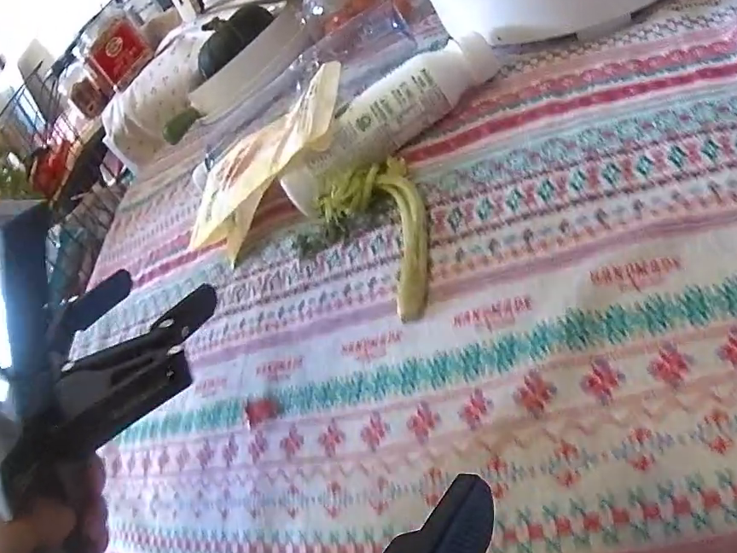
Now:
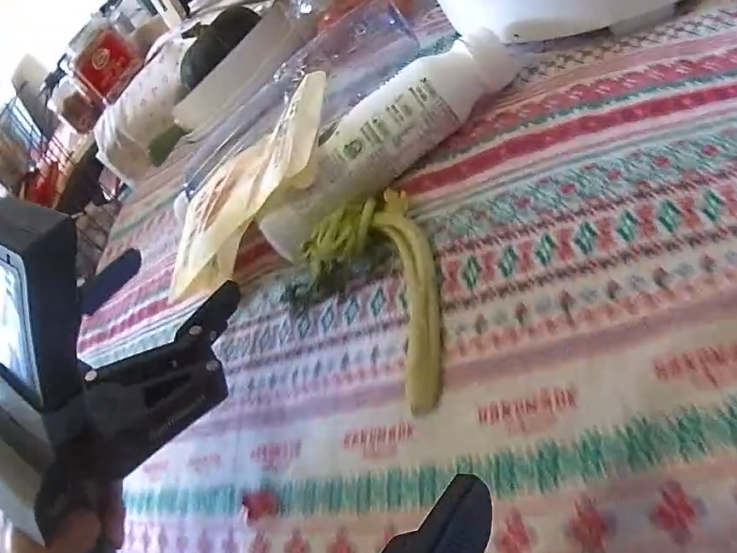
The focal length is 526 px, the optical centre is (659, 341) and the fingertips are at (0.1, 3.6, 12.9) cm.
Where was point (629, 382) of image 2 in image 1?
[572, 290]
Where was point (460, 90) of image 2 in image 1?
[452, 80]
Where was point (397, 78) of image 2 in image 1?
[399, 70]
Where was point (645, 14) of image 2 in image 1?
[605, 22]
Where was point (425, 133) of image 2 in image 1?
[422, 114]
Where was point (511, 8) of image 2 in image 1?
[496, 15]
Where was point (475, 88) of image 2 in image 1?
[464, 80]
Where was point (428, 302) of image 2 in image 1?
[419, 241]
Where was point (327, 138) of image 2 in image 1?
[343, 113]
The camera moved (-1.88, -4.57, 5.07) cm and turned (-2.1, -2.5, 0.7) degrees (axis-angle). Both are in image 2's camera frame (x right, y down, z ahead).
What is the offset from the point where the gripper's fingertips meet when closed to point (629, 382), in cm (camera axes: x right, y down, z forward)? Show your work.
Match in image 1: (572, 290)
Lens distortion: small
Corrected for the turn = (572, 290) rotated by (2.1, 2.5, -0.7) degrees = (594, 272)
Shift in y = 272 - 382 = -110 px
Pixels from centre = 272 - 341 = -69 px
Depth = (focal length * move down - pixels from centre * move ahead) / shift = (526 * (-4.57) - (-69) * 5.07) / (-110) = (-2403.82 - (-349.83)) / (-110) = -2053.99 / (-110) = 18.7 cm
Right of the camera = (x - centre x) * depth / focal length = (629 - 659) * 18.7 / 526 = -1.1 cm
Down from the camera = (y - centre y) * depth / focal length = (382 - 341) * 18.7 / 526 = 1.5 cm
Offset = (right, down, depth) - fingertips = (-1.1, 1.5, 18.7) - (0.1, 3.6, 12.9) = (-1.2, -2.1, 5.8) cm
Would the fingertips close on that exact spot? no
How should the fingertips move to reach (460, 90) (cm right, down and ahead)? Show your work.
Match in image 1: (452, 80)
Lens distortion: too large to triangulate
Estimated depth ≈ 23.7 cm
Right of the camera ≈ -10.4 cm
Down from the camera ≈ -13.1 cm
Offset = (right, down, depth) - fingertips = (-10.4, -13.1, 23.7) - (0.1, 3.6, 12.9) = (-10.5, -16.7, 10.8) cm
Would the fingertips close on that exact spot? no
